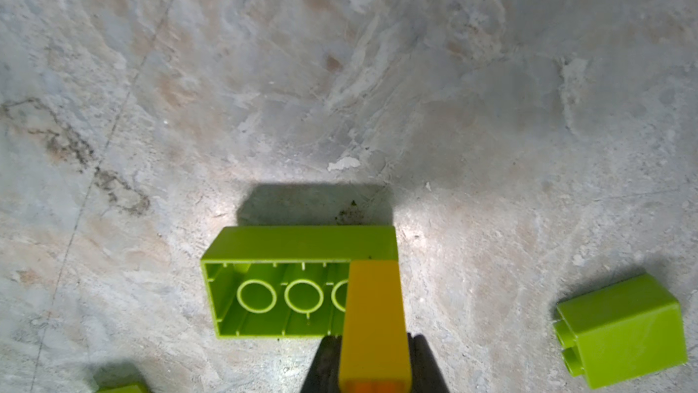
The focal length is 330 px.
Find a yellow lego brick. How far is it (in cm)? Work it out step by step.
Position in the image: (374, 353)
Edges: (340, 362), (409, 362)
Size in the image = 409 - 340 = 69 px
Actual size: about 1.5 cm
Depth = focal length * actual size / size in the image = 330 * 1.5 / 69 = 7.2 cm
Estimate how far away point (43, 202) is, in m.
0.123
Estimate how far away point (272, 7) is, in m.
0.101
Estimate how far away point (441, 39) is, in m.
0.106
